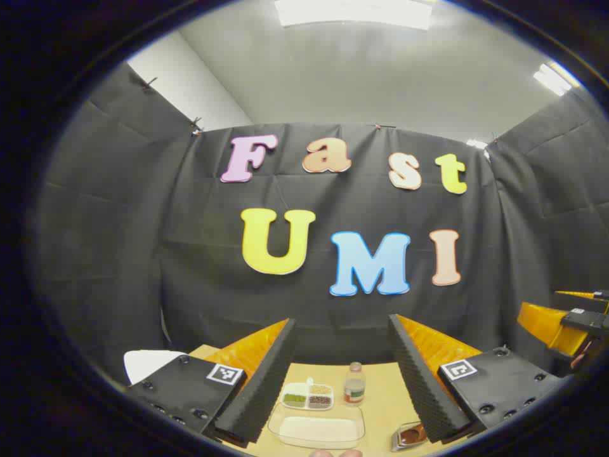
Q: distance between pixel (299,309) and pixel (491,230) in m? Leave out the unit.
=> 0.980
Tell me the distance from the viewpoint to pixel (299,309). Answer in m. Leave out the unit.
=> 0.864
I'm wondering how far pixel (231,241) is from pixel (197,353). Answer in m. Leave out the unit.
=> 0.686
